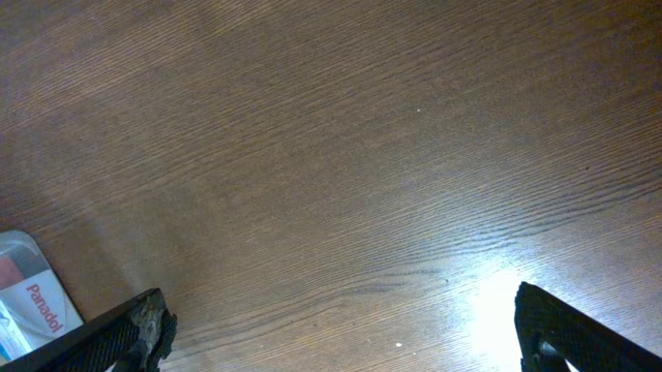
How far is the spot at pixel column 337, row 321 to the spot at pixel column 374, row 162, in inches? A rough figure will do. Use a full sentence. The estimated distance from the spot at pixel column 374, row 162 to the spot at pixel column 337, row 321 is 6 inches.
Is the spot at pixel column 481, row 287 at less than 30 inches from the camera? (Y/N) Y
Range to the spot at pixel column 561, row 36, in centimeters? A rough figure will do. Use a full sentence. In camera coordinates, the spot at pixel column 561, row 36 has a depth of 28 centimeters.
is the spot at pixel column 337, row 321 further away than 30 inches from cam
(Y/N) N
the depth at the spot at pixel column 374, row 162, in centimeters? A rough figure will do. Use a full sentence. The spot at pixel column 374, row 162 lies at roughly 30 centimeters from the camera.
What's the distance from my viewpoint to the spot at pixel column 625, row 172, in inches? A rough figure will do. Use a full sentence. From where the picture was taken, the spot at pixel column 625, row 172 is about 12 inches away.
